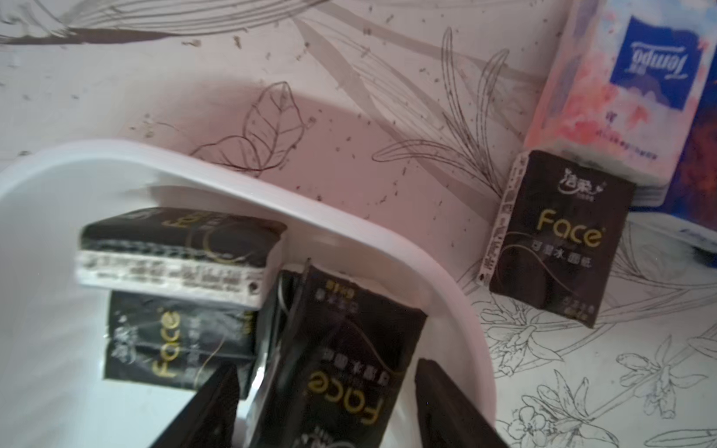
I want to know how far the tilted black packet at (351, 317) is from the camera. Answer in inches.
4.0 inches
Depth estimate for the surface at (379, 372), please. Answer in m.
0.103 metres
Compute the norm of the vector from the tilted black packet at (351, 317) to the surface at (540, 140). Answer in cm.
11.2 centimetres
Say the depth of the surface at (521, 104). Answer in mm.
158 millimetres
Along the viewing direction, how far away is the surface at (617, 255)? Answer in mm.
165 millimetres
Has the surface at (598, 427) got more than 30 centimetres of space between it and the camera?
no
